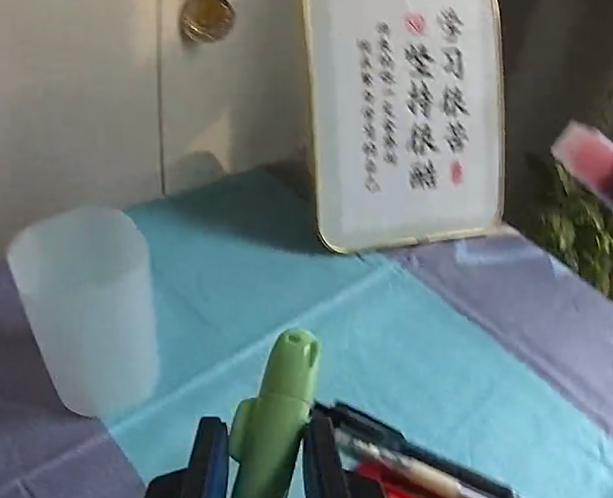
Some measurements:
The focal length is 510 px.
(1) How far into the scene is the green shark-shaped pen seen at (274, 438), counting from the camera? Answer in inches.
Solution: About 4 in.
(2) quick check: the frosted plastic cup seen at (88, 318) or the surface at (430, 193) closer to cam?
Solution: The frosted plastic cup seen at (88, 318).
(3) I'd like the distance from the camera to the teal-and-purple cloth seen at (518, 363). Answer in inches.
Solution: About 13 in.
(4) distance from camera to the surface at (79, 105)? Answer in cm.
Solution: About 53 cm.
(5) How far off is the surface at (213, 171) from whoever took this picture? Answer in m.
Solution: About 0.73 m.
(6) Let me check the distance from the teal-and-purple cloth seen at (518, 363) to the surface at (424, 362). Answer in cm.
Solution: About 7 cm.
